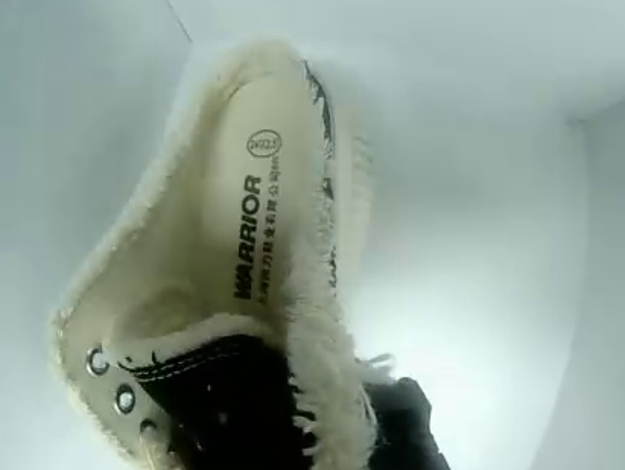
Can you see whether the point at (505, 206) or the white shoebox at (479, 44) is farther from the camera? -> the point at (505, 206)
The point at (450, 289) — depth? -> 0.167 metres
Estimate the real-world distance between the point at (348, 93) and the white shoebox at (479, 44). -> 0.083 metres
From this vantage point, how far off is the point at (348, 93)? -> 0.167 metres
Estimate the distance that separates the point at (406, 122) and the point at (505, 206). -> 0.079 metres
